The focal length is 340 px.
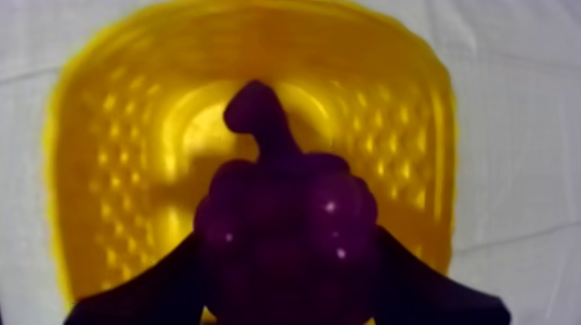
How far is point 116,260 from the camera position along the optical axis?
154 millimetres

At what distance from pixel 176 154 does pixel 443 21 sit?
0.23 m

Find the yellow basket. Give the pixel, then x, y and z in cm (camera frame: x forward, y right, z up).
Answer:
(113,130), at (15.6, -9.7, 1.8)

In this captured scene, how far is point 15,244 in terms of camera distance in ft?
0.68

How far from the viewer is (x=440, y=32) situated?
235 mm

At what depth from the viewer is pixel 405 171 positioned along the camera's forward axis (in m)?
0.18

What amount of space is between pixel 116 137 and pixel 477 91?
261 mm

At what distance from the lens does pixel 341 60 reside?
18.3 centimetres

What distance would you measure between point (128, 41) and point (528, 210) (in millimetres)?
334

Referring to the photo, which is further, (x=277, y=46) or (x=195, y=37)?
(x=277, y=46)

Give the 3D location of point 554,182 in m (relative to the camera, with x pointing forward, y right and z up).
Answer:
(0.263, 0.253, -0.019)

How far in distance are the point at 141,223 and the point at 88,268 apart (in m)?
0.05

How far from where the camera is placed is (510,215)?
10.15 inches

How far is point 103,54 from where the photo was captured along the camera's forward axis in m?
0.12

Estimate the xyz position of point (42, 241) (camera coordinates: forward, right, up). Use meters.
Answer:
(0.210, -0.210, -0.064)

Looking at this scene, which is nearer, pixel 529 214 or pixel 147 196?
pixel 147 196

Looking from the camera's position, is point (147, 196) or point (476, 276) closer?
point (147, 196)

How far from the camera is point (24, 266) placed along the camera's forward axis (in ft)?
0.69
